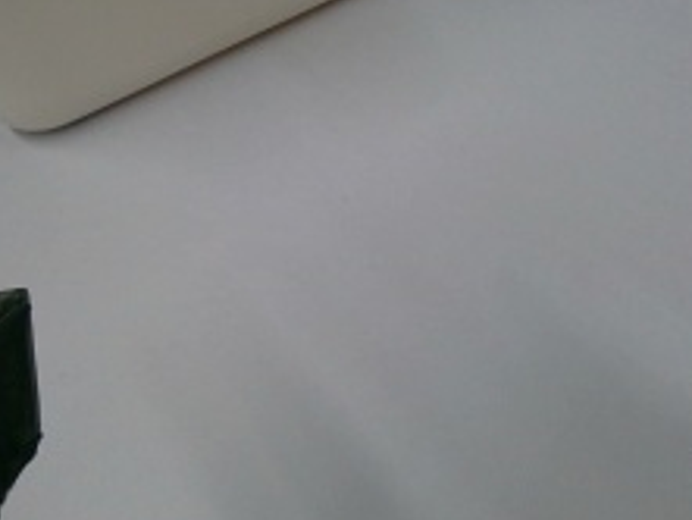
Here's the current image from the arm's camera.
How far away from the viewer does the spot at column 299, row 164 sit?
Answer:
Roughly 293 mm.
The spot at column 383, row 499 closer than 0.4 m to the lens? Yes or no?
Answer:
Yes.
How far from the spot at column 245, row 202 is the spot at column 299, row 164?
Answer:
Roughly 30 mm.
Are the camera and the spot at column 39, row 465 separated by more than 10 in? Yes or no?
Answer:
No.
